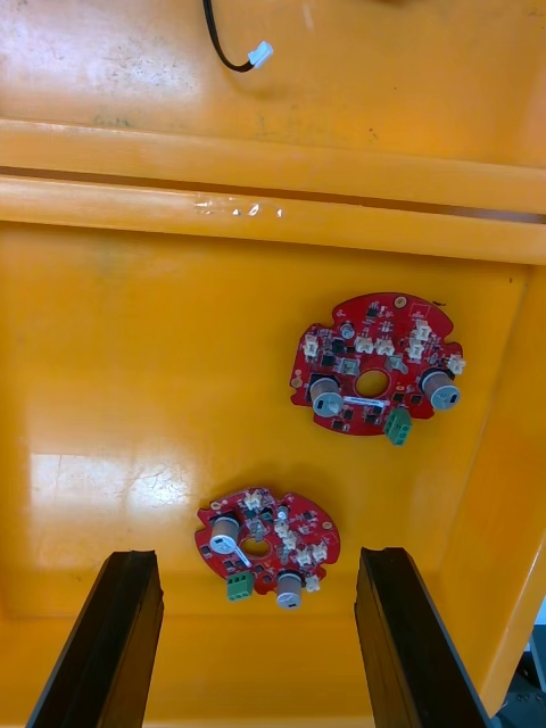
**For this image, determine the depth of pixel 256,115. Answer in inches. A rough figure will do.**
8

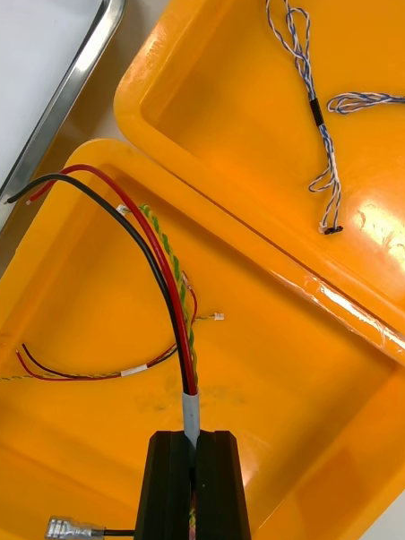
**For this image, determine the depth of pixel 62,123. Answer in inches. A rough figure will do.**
9

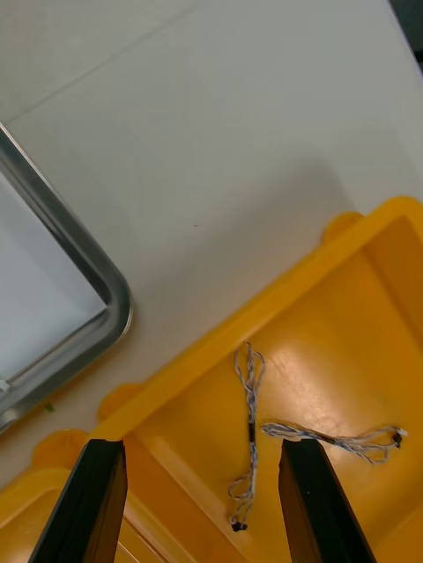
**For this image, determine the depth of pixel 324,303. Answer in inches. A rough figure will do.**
13

